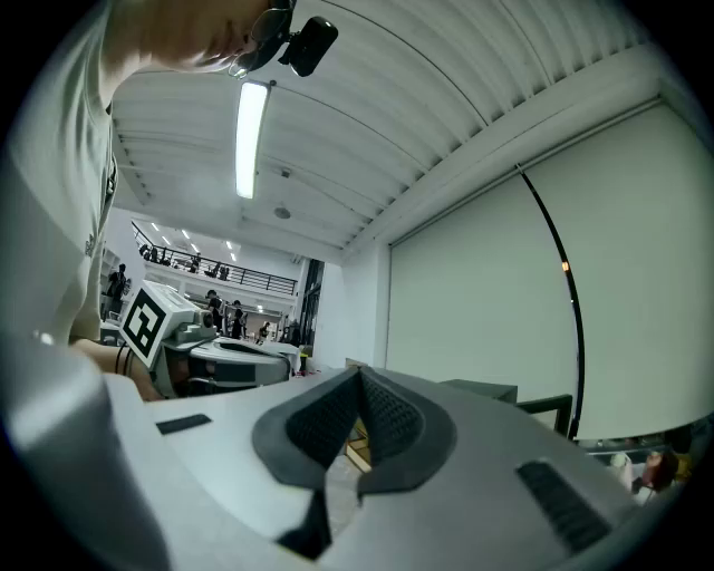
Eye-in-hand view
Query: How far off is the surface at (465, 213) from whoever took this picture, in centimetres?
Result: ~144.0 centimetres
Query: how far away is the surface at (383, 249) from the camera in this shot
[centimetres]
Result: ~237.7 centimetres
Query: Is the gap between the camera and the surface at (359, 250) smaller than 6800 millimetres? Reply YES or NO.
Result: YES
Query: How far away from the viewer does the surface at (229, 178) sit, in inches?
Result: ~64.5 inches
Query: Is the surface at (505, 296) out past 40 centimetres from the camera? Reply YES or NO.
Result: YES
